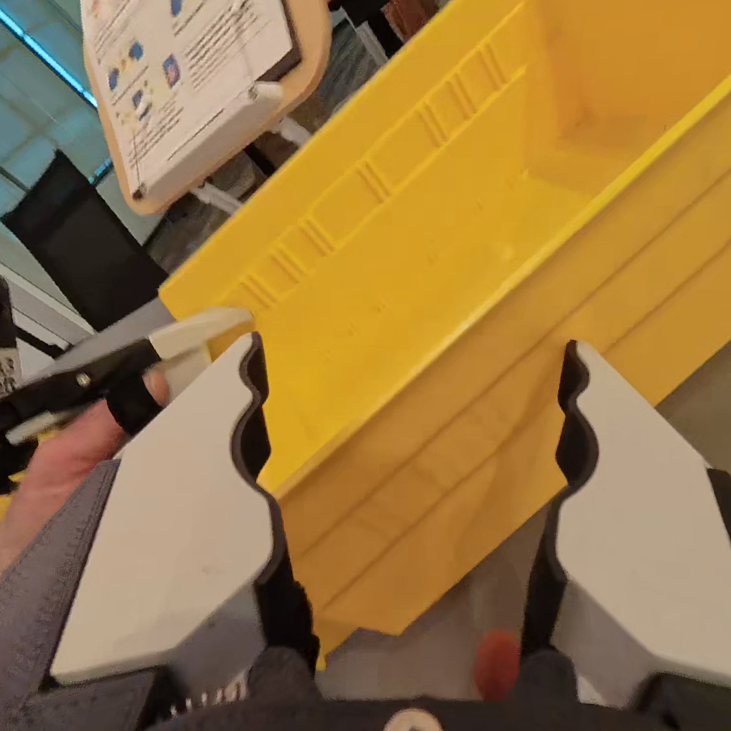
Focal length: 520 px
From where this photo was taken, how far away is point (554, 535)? 72 millimetres
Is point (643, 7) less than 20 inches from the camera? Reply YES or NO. YES
